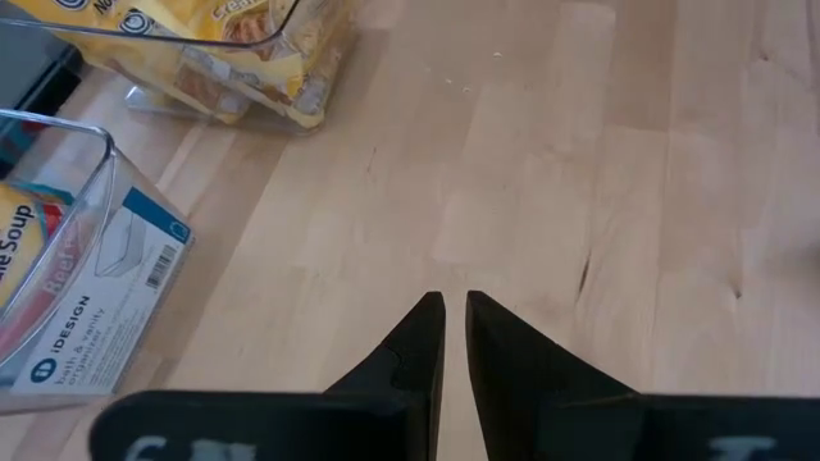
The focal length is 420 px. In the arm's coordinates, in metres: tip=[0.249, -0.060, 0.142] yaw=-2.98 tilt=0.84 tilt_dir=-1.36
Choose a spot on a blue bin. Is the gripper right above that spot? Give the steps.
Blue bin: pixel (77, 307)
Going straight down, the gripper lands at: (447, 389)
Offset right in the image ≈ -0.182 m
Offset up in the image ≈ 0.030 m
Image right, in the arm's axes = (cos(yaw), sin(yaw)) = (cos(-2.98), sin(-2.98)) = (-0.987, -0.161)
Image up, in the arm's axes = (-sin(yaw), cos(yaw)) = (0.161, -0.987)
Move = offset right × image right + offset up × image up = -0.182 × (-0.987, -0.161) + 0.030 × (0.161, -0.987) = (0.184, 0.000) m
Target = tip + move = (0.249, -0.060) + (0.184, 0.000) = (0.433, -0.060) m
Length of the move = √(0.184² + 0.000²) = 0.184 m
Lined up (within 0.02 m)? 0.184 ≥ 0.02, so no
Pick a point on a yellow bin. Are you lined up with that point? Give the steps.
Yellow bin: pixel (231, 51)
Going straight down, the gripper lands at: (447, 389)
Offset right in the image ≈ -0.130 m
Offset up in the image ≈ 0.193 m
Image right, in the arm's axes = (cos(yaw), sin(yaw)) = (cos(-2.98), sin(-2.98)) = (-0.987, -0.161)
Image up, in the arm's axes = (-sin(yaw), cos(yaw)) = (0.161, -0.987)
Move = offset right × image right + offset up × image up = -0.130 × (-0.987, -0.161) + 0.193 × (0.161, -0.987) = (0.159, -0.170) m
Target = tip + move = (0.249, -0.060) + (0.159, -0.170) = (0.408, -0.230) m
Length of the move = √(0.159² + (-0.170)²) = 0.233 m
Lined up (within 0.02 m)? 0.233 ≥ 0.02, so no
